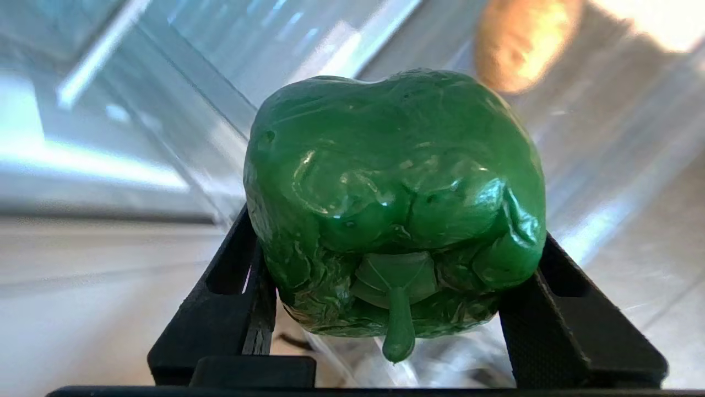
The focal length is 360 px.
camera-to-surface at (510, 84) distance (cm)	25.3
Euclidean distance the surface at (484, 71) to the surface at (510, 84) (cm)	2.1
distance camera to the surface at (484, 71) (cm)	25.6
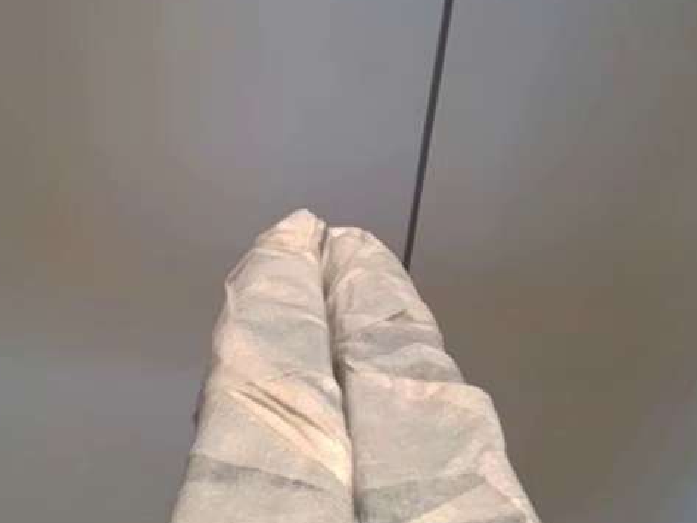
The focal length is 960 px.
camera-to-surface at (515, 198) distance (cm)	49.6
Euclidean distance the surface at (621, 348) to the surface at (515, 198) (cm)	11.3
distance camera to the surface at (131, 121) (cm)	47.0
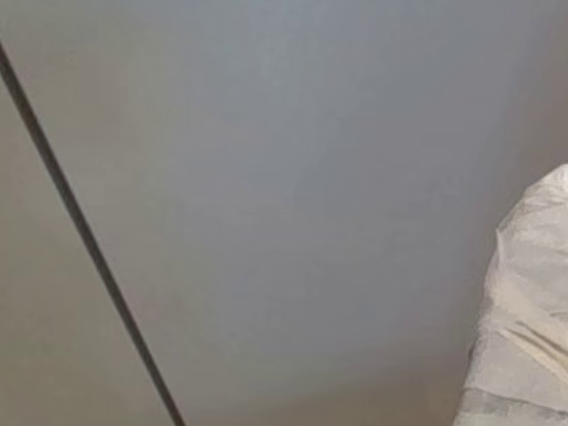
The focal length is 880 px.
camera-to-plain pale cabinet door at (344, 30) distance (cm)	32.4
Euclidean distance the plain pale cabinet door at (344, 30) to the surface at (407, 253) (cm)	9.4
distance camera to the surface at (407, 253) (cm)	35.9
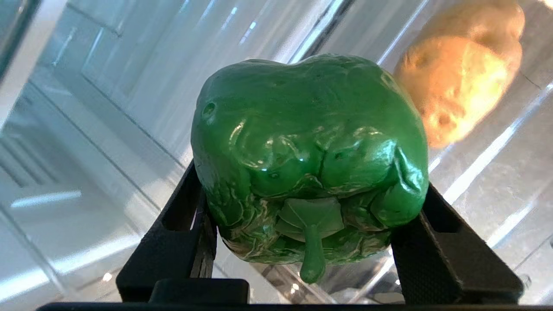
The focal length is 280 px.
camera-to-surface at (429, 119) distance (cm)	16.4
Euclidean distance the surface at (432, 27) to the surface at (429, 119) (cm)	5.5
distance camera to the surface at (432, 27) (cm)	16.3
